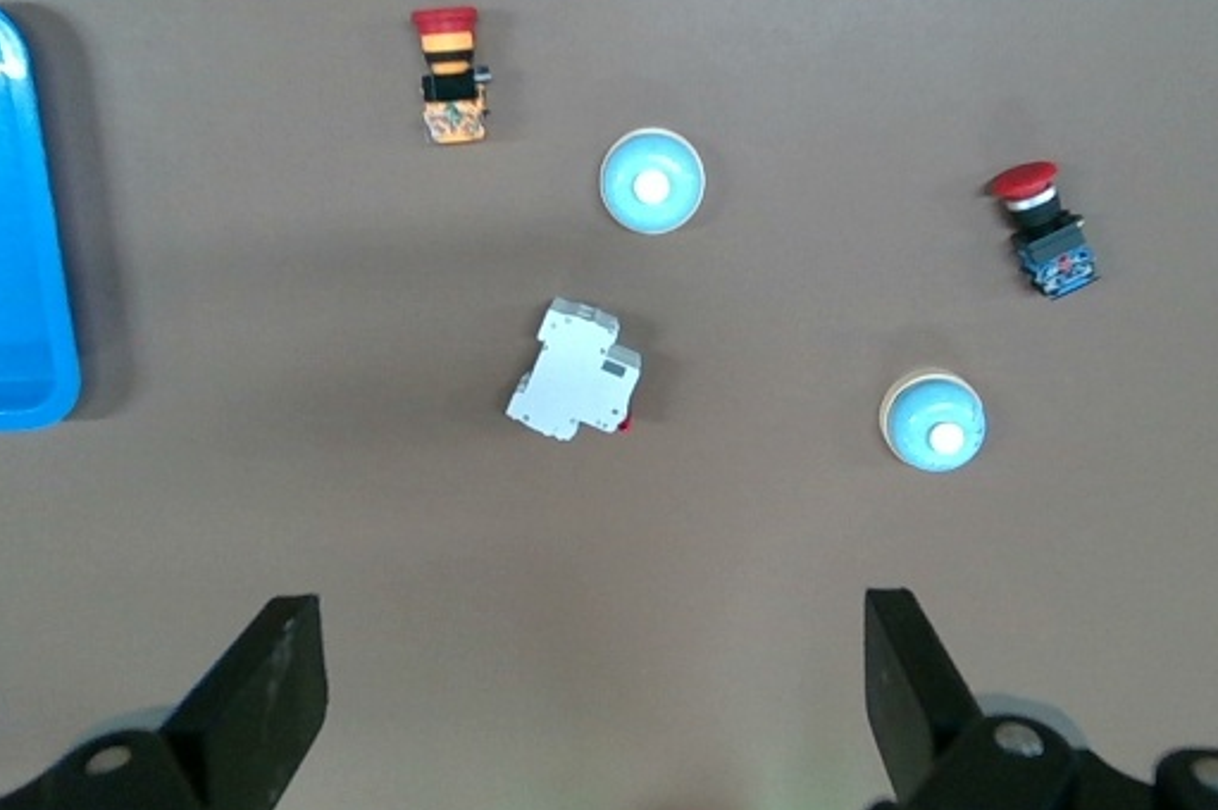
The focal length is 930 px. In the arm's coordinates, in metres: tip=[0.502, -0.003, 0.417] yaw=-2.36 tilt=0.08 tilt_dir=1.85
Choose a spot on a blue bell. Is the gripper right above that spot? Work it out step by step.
Blue bell: pixel (654, 179)
Spot straight below the gripper: (654, 245)
Gap right in the picture ≈ 0.001 m
Gap up in the picture ≈ 0.044 m
Picture right, in the arm's axes = (cos(yaw), sin(yaw)) = (cos(-2.36), sin(-2.36)) = (-0.710, -0.704)
Picture up, in the arm's axes = (-sin(yaw), cos(yaw)) = (0.704, -0.710)
Move = gap right × picture right + gap up × picture up = 0.001 × (-0.710, -0.704) + 0.044 × (0.704, -0.710) = (0.030, -0.032) m
Goal = tip + move = (0.502, -0.003) + (0.030, -0.032) = (0.532, -0.035) m
Distance to move = √(0.030² + (-0.032)²) = 0.044 m
Lined up (within 0.02 m)? 0.044 ≥ 0.02, so no
